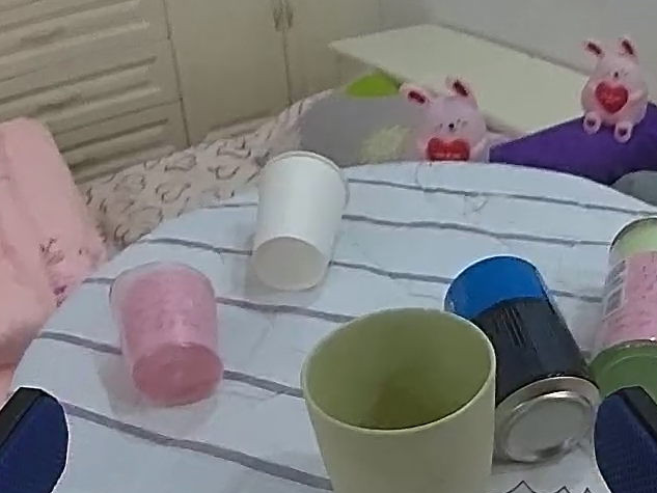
Operator: is the pink cup near (164, 305) thinner than 0.1 meters across
(Y/N)
Robot: Y
Operator: What width must the gripper clear to close on the white paper cup near (302, 188) (m)? Digits only.
Robot: 0.058
Operator: Of the white paper cup near (302, 188) and the pink cup near (164, 305), which lies nearer to the camera?
Robot: pink cup
Operator: Please report the distance between the lens and the blue-and-black can near (545, 389). [m] Digits only.
Robot: 0.283
Operator: Longest side of the white paper cup near (302, 188) — how long (m)? Digits only.
Robot: 0.106
